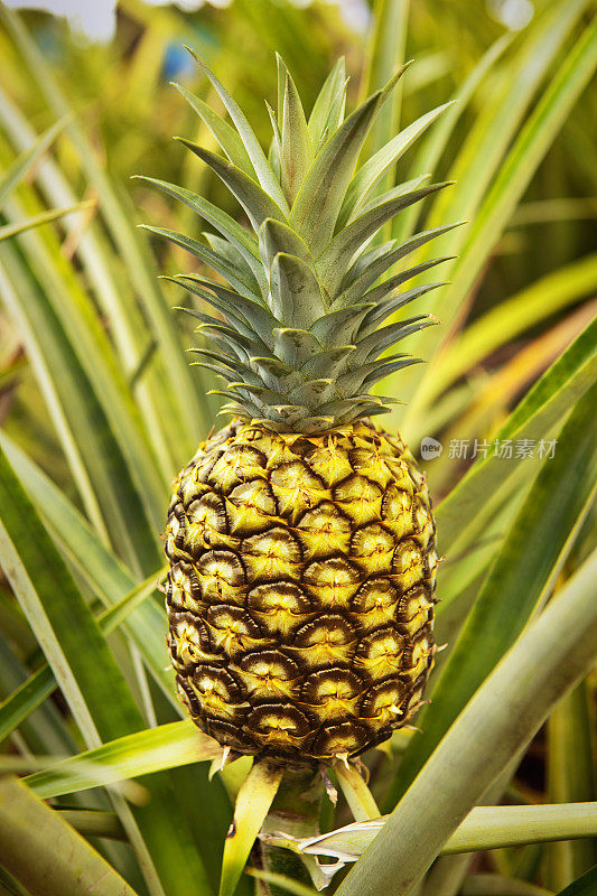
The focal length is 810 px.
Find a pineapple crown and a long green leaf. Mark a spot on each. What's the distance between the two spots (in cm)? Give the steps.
Pineapple crown: pixel (304, 259), depth ≈ 35.5 cm
Long green leaf: pixel (515, 580), depth ≈ 41.2 cm
Difference in the image plane ≈ 18.6 cm
Depth difference = 41.2 - 35.5 = 5.7 cm
Straight-line distance = √(difference in the image plane² + depth difference²) = √(18.6² + 5.7²) = 19.5 cm
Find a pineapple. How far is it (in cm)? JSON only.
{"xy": [304, 445], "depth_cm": 36.8}
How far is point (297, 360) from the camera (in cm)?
36.7
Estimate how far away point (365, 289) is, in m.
0.385
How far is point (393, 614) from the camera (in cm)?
35.8
